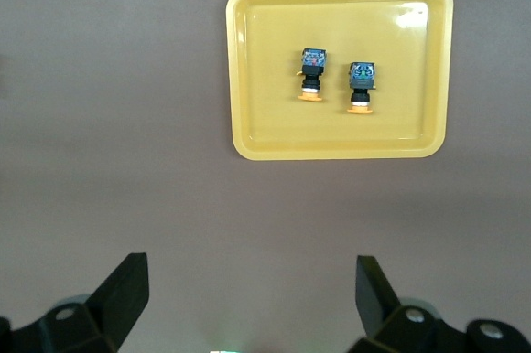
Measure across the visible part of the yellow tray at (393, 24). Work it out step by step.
Physical size ≈ 32.9 cm
Edge pixels: (230, 73), (448, 68)
Apparent size = √((448 − 230)² + (73 − 68)²) = 218 px
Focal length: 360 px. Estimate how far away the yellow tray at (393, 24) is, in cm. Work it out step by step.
Depth = focal length × physical size ÷ apparent size = 360 × 32.9 ÷ 218 = 54.3 cm
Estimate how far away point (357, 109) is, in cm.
54.8
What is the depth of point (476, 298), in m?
0.63
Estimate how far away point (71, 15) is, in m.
0.56
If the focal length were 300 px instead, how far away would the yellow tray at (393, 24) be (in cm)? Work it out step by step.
Depth = focal length × physical size ÷ apparent size = 300 × 32.9 ÷ 218 = 45.3 cm
